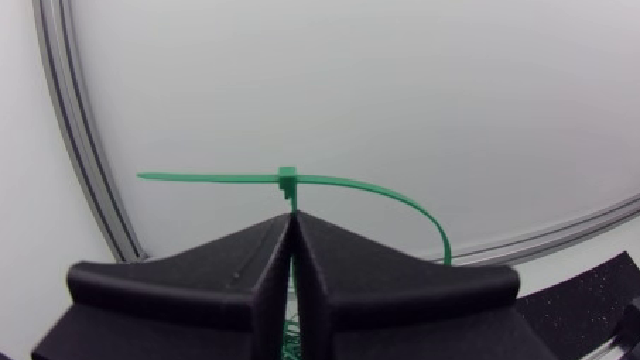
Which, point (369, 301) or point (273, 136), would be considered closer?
point (369, 301)

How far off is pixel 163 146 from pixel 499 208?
21.63 inches

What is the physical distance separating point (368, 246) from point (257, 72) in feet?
1.114

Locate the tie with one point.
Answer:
(288, 175)

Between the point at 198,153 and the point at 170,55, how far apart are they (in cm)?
14.0

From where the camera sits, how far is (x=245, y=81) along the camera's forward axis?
14.60 inches

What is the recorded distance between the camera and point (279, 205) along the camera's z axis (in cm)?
46.7

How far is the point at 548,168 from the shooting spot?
1.525ft

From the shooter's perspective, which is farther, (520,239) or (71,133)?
(520,239)

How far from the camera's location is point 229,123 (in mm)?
399

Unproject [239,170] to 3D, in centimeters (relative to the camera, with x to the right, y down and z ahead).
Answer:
(-11.1, -1.3, 43.5)

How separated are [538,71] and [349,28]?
295 mm

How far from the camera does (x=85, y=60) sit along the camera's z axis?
1.106 feet

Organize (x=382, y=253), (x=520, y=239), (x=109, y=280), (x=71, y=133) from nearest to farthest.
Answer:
(x=109, y=280), (x=382, y=253), (x=71, y=133), (x=520, y=239)

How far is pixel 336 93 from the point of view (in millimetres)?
384

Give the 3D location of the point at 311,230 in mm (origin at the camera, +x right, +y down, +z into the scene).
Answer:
(-2, 13, 84)

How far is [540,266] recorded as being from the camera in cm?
49.2

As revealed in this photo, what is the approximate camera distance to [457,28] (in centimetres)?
34.3
